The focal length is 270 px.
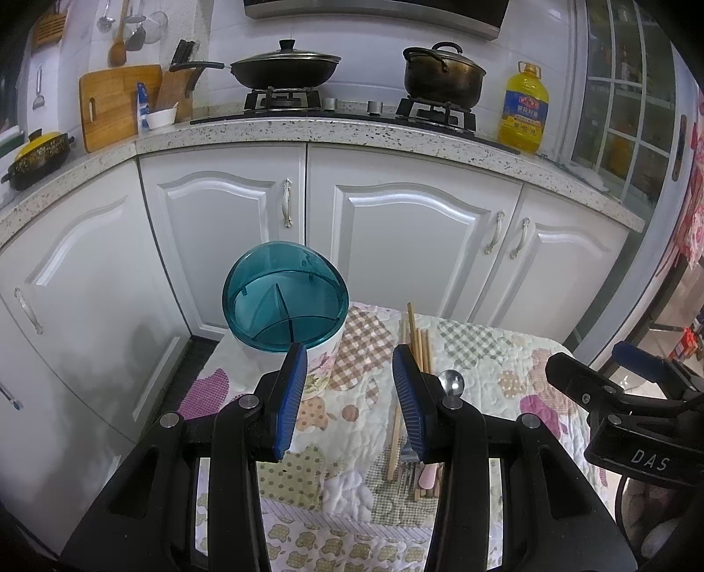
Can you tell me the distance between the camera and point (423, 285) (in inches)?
24.89

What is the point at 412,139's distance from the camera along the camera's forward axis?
40.8 cm

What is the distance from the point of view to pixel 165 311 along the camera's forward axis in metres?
0.709

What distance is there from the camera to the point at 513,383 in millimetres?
320

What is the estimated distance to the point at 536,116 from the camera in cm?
61.8

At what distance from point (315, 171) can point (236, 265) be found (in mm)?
311

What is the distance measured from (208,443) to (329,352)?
182 mm

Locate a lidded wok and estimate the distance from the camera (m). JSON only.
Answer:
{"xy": [285, 69], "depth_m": 0.509}

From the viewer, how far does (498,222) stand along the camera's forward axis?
1.636 feet

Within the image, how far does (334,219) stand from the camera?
0.550m

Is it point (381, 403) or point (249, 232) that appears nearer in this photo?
point (381, 403)

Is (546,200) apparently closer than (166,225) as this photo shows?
Yes

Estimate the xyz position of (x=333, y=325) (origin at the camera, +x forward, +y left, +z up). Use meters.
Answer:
(0.237, 0.013, -0.033)

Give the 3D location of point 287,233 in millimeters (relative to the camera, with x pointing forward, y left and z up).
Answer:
(577, 132, 119)

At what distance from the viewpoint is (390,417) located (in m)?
0.282

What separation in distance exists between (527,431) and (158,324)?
0.885 metres

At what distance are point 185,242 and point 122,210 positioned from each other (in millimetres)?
204

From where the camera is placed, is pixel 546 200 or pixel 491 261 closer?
pixel 546 200
